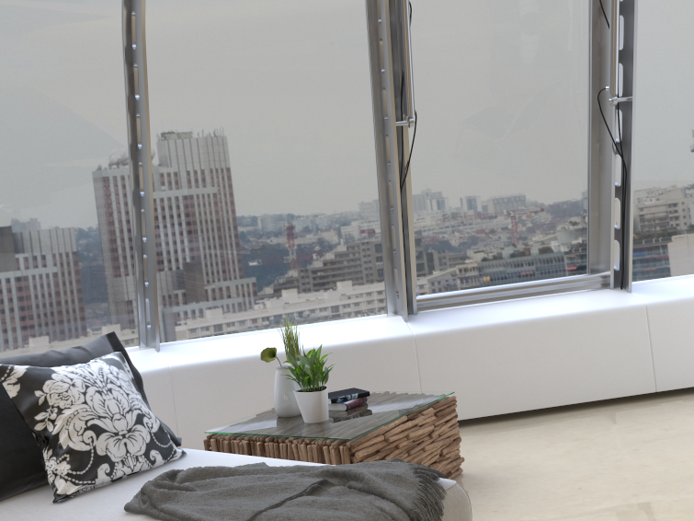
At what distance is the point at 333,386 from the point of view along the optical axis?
16.8ft

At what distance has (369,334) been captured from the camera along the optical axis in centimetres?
523

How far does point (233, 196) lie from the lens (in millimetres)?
5287

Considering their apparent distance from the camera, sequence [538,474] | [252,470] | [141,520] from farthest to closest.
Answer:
1. [538,474]
2. [252,470]
3. [141,520]

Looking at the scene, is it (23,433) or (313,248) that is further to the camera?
(313,248)

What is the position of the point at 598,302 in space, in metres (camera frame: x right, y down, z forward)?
(1.66, 0.28, 5.45)

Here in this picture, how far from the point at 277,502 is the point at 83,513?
2.30 feet

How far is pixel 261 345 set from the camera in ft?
17.0

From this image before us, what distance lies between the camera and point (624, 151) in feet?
17.7

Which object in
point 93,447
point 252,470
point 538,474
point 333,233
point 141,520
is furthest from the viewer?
point 333,233

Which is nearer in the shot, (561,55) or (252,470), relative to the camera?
(252,470)

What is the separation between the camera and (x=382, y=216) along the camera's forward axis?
5.44 metres

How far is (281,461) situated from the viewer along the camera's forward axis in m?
3.10

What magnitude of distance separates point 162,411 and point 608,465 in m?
2.56

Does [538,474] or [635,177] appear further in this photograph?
[635,177]

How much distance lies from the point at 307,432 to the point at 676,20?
3.75 metres

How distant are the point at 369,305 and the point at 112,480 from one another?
286 cm

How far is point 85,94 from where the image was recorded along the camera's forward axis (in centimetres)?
481

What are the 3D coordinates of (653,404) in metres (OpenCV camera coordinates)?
(1.95, 0.92, 5.28)

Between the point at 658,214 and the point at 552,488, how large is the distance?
2.70 meters

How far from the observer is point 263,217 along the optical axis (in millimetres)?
5359

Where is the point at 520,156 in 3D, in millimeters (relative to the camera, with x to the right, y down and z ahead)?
(1166, -695, 5524)

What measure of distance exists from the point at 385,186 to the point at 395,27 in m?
1.02
